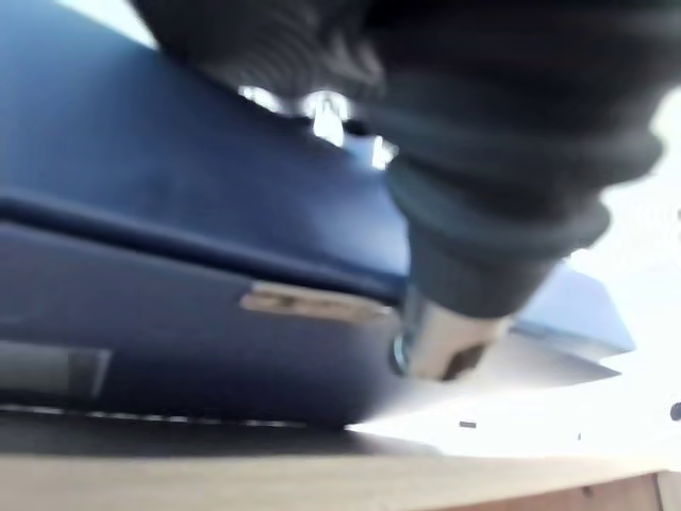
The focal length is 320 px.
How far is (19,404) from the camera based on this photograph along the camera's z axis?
8.8cm

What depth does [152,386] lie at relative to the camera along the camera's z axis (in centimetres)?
10.1

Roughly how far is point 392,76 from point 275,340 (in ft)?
0.23

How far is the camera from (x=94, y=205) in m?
0.05

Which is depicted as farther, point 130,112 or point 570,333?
point 570,333

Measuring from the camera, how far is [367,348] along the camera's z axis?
0.408 feet

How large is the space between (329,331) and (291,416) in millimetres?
107

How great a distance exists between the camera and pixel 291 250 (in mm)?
67

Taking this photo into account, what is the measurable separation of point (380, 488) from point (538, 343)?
0.332 feet

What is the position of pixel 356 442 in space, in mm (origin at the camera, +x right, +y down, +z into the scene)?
(6, 105, 191)

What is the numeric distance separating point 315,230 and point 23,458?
0.237 feet

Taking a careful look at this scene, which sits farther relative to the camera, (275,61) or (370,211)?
(370,211)

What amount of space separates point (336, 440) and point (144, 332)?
120 millimetres

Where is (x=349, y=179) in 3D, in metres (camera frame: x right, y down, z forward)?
(0.001, -0.022, 0.083)

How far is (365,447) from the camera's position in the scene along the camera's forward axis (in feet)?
0.61

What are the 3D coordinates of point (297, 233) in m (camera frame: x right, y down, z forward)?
(-0.011, -0.007, 0.068)

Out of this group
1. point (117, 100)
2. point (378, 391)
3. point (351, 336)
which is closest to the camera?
point (117, 100)

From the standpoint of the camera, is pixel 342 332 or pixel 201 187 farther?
pixel 342 332

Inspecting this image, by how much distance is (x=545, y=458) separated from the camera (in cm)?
8.9

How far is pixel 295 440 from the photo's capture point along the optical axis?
0.14m

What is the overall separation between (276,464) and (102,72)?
3.49 inches

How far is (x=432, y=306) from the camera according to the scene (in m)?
0.07

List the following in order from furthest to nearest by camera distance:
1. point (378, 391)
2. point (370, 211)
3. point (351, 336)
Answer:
point (378, 391) → point (351, 336) → point (370, 211)
